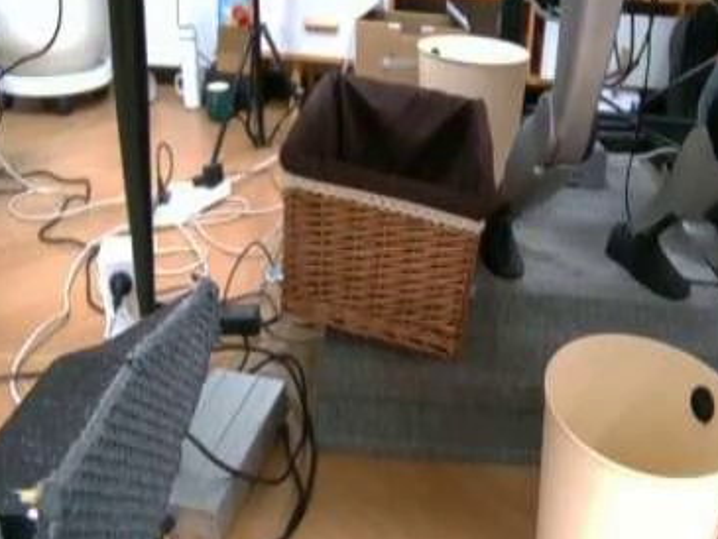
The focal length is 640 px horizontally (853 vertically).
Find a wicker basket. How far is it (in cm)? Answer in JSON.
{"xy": [380, 268], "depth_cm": 99.5}
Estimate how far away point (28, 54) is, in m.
2.134
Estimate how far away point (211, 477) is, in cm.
90.5
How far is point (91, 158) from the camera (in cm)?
195.9
